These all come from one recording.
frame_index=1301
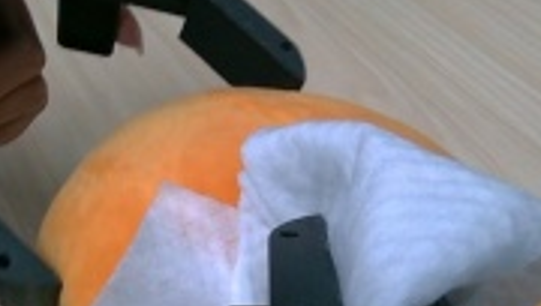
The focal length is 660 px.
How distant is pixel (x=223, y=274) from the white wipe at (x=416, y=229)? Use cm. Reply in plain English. 3.9 centimeters or so.
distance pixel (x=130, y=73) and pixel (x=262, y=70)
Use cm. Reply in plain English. They're about 16.6 centimeters apart.
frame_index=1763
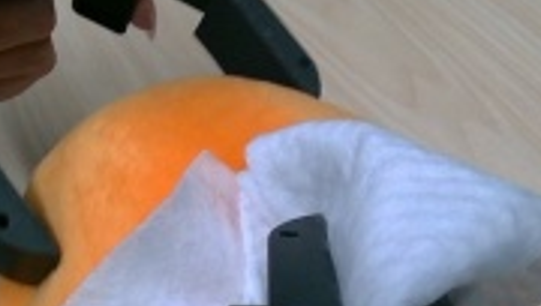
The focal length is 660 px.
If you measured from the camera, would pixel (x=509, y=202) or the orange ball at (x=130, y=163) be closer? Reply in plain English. Pixel (x=509, y=202) is closer.
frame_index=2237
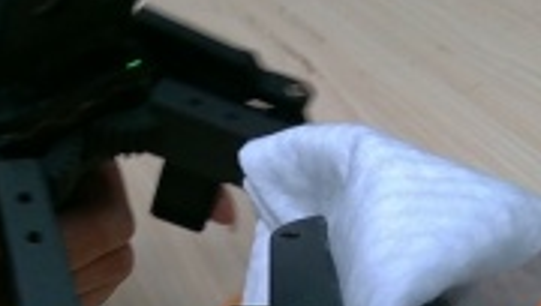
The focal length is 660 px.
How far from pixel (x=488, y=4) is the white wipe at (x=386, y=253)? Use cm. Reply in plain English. 41.7 centimeters
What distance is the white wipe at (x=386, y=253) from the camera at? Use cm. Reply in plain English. It's roughly 8.5 centimeters from the lens.
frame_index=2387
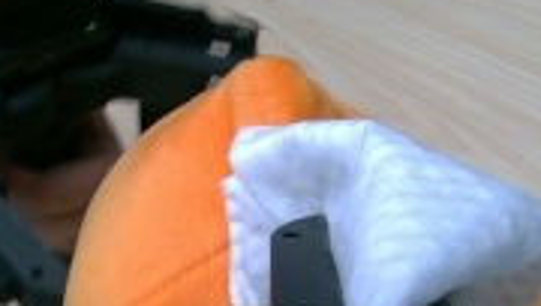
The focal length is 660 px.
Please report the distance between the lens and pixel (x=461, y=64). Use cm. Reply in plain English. I'd estimate 33.3 centimeters.
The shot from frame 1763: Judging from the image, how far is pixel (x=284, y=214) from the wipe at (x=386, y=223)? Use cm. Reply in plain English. About 3.0 centimeters apart.
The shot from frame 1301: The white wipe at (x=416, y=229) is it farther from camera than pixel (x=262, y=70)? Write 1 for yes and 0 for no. 0
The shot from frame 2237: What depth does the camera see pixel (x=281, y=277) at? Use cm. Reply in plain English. 8.5 centimeters, roughly.
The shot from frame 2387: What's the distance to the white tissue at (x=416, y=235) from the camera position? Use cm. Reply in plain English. The white tissue at (x=416, y=235) sits about 8.4 centimeters away.
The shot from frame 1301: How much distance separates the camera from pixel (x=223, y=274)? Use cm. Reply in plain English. 11.4 centimeters or so.
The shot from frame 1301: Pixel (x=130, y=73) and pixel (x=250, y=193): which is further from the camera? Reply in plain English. Pixel (x=130, y=73) sits farther back.
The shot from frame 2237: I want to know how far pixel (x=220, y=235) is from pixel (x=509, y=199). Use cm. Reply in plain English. It comes to 22.4 centimeters.
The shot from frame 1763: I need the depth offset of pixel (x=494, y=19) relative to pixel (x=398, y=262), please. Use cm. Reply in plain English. Pixel (x=494, y=19) is 24.9 centimeters farther back.
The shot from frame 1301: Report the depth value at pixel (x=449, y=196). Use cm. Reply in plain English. That's 9.5 centimeters.
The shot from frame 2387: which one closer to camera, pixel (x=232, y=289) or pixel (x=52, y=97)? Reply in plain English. Pixel (x=232, y=289) is nearer.
